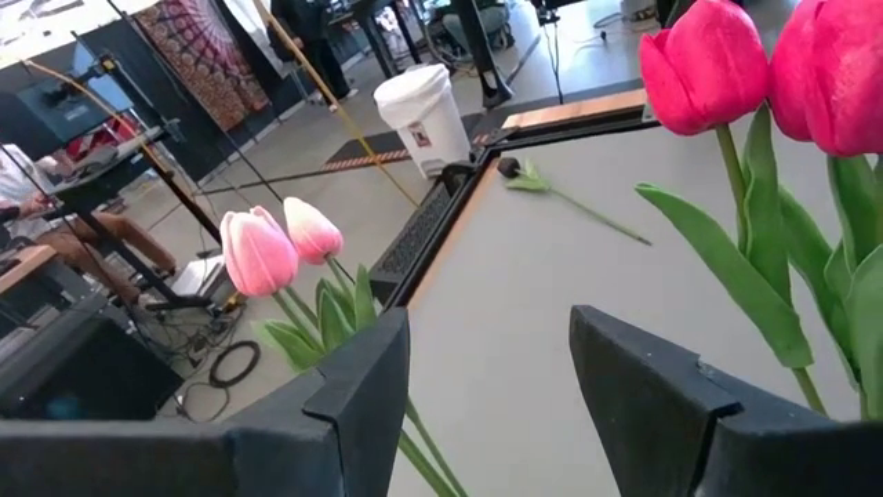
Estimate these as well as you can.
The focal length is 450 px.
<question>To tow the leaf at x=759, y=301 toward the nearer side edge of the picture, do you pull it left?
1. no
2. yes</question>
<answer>1</answer>
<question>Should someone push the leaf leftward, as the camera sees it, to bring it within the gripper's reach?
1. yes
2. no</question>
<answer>1</answer>
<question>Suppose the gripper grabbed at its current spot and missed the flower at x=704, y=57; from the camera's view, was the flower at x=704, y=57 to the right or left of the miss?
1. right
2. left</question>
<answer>1</answer>
